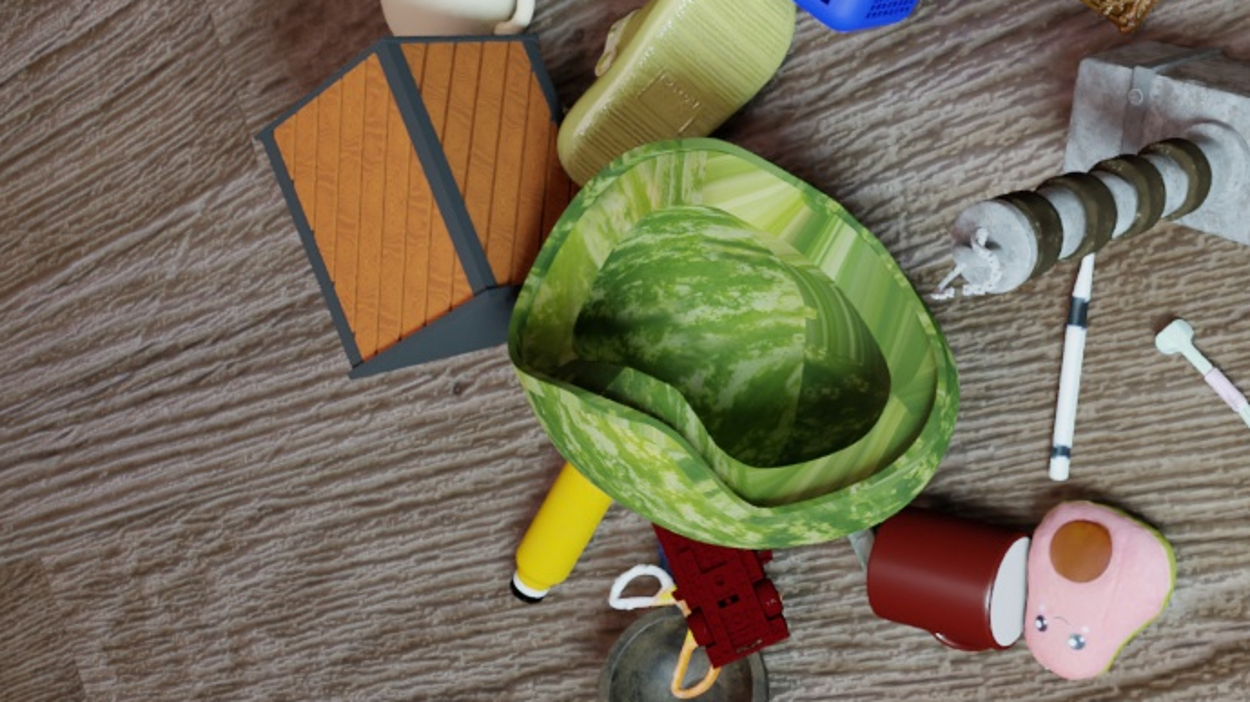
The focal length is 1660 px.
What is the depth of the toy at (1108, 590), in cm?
97.9
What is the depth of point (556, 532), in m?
1.20
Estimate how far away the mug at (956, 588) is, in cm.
102.7
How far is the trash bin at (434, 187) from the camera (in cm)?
108.7
